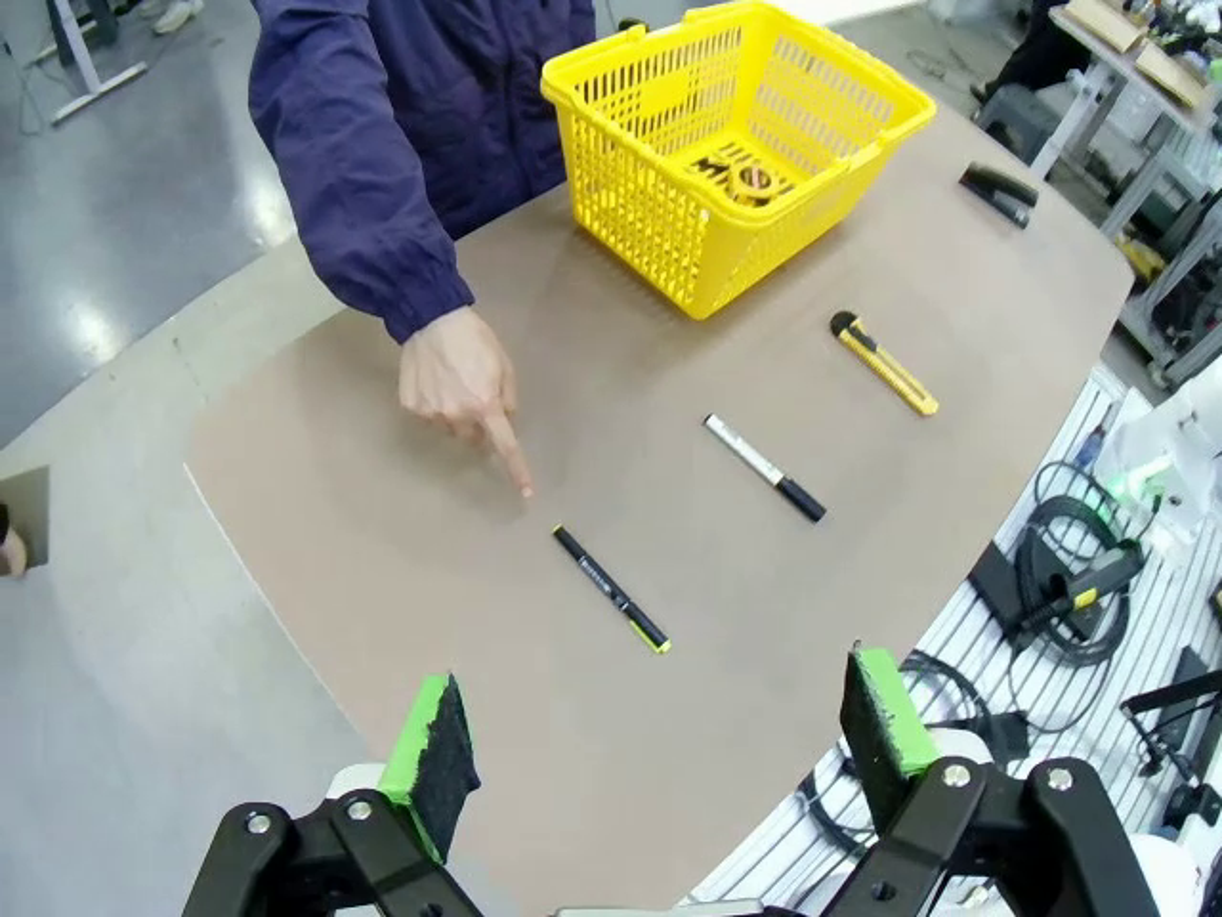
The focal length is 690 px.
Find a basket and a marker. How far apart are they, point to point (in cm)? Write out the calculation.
Basket: at (722, 134), depth ~ 79.3 cm
Marker: at (739, 447), depth ~ 61.3 cm
Gap across the image ~ 40.0 cm
Depth gap = 79.3 - 61.3 = 18.0 cm
Straight-line distance = sqrt(gap across the image**2 + depth gap**2) = sqrt(40.0**2 + 18.0**2) = 43.9 cm
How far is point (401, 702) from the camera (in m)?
0.493
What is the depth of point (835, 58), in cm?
64.8
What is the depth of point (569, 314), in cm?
66.3
